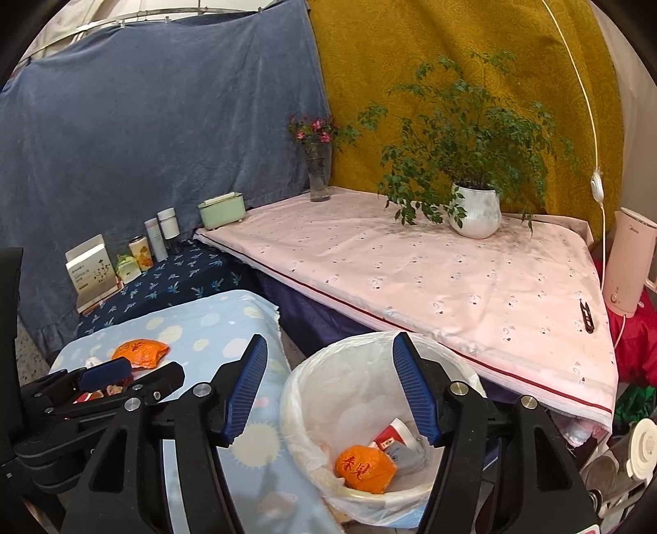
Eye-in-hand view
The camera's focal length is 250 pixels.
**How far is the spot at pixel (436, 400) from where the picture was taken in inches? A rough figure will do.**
3 inches.

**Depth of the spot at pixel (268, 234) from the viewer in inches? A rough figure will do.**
32 inches.

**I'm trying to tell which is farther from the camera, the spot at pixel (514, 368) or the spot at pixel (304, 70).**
The spot at pixel (304, 70).

